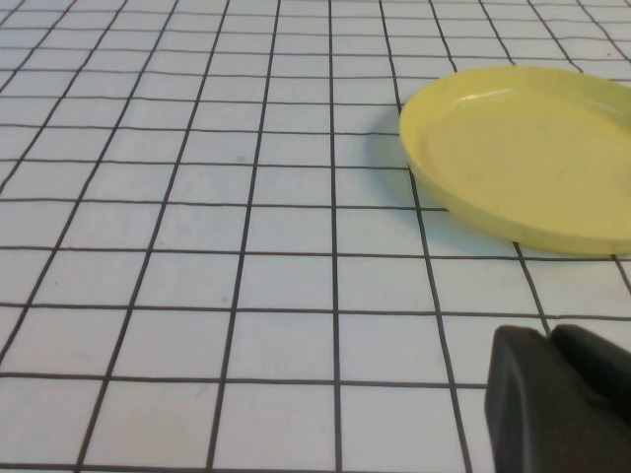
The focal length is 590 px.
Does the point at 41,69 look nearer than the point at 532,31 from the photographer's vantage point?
Yes

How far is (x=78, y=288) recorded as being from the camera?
0.965 ft

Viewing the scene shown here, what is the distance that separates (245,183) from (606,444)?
0.30 m

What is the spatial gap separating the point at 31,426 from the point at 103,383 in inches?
1.21

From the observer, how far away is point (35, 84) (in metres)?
0.45

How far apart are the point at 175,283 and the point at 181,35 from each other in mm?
302

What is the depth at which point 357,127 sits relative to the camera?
406mm

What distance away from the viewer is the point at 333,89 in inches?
17.60

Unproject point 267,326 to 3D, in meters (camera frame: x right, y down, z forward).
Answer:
(-0.020, 0.038, 0.275)

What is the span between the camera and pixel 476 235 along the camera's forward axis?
32.3 cm

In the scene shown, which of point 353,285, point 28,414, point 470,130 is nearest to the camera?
point 28,414

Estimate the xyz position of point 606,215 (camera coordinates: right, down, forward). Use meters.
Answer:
(0.163, -0.016, 0.332)

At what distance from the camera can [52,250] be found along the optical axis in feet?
1.03

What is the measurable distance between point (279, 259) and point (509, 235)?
4.67 inches

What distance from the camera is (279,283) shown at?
11.67 inches

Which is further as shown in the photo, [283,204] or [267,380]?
[283,204]

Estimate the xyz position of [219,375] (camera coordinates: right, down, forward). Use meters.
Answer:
(-0.039, 0.056, 0.256)

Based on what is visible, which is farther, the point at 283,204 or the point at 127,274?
the point at 283,204

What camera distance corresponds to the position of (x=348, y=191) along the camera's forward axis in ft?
1.16

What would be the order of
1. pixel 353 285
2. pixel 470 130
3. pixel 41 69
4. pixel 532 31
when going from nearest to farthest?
pixel 353 285 < pixel 470 130 < pixel 41 69 < pixel 532 31

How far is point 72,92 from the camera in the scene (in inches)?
17.44

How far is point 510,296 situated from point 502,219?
0.04m

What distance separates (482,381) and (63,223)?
234 millimetres
